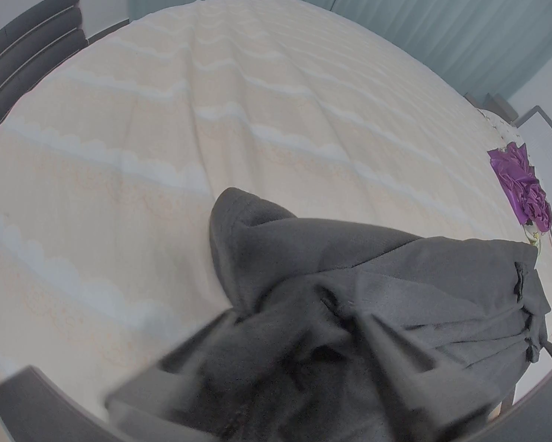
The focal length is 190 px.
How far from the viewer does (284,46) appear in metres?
0.23

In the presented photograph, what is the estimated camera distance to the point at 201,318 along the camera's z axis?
7.8 centimetres

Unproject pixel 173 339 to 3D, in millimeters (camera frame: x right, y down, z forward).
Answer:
(-45, 51, 71)

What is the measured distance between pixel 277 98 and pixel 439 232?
0.20 meters

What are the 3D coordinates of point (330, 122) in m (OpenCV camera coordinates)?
(0.049, -0.091, 0.162)

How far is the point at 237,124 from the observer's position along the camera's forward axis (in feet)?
0.42

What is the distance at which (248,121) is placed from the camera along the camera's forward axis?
5.22 inches

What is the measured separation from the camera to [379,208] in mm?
134

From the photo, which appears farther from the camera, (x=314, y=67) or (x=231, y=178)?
(x=314, y=67)

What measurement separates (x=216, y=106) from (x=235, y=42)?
0.16 meters

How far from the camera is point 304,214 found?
0.12 metres

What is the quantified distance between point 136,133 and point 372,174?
0.607 ft

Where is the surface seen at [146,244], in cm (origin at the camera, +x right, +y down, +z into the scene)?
(-6.4, 1.2, 8.6)

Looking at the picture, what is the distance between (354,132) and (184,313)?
194mm

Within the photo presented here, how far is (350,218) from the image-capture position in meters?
0.12

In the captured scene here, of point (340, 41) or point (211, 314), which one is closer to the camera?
point (211, 314)

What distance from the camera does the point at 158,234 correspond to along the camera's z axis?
9.0 cm

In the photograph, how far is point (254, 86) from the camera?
0.15 m

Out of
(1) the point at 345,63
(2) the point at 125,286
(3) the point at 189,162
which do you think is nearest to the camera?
(2) the point at 125,286

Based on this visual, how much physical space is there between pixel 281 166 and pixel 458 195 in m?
0.24

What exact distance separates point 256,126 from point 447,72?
6.074 ft

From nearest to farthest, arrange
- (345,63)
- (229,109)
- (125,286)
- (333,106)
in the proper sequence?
(125,286) < (229,109) < (333,106) < (345,63)

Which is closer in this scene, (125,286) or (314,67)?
(125,286)
